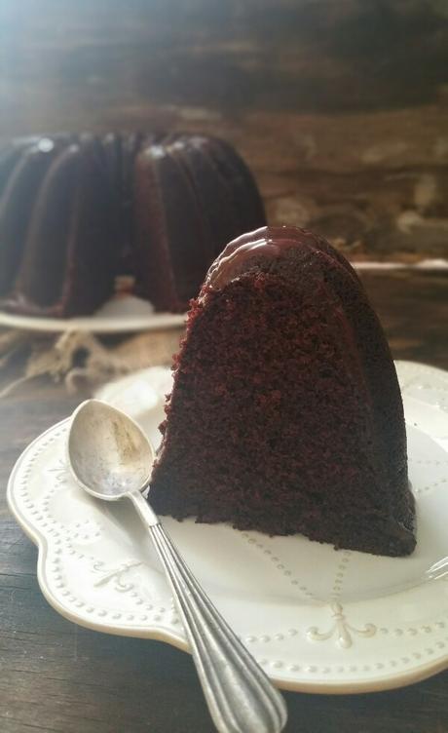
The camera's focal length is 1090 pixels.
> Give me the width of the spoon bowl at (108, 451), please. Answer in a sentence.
The spoon bowl at (108, 451) measures 0.031 m across.
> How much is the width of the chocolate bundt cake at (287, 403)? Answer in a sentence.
The physical width of the chocolate bundt cake at (287, 403) comes out to 0.067 m.
